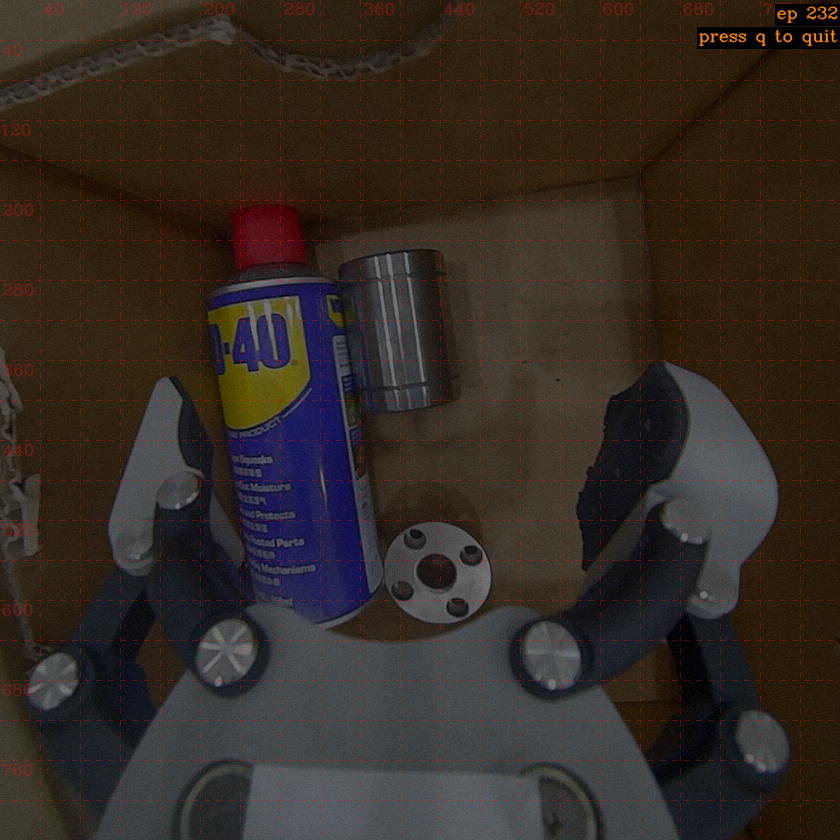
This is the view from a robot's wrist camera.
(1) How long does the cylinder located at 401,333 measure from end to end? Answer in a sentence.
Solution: From one end to the other, the cylinder located at 401,333 is roughly 0.069 m.
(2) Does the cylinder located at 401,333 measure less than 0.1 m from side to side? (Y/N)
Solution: Y
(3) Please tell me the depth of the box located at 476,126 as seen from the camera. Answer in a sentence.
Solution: In camera coordinates, the box located at 476,126 has a depth of 0.141 m.
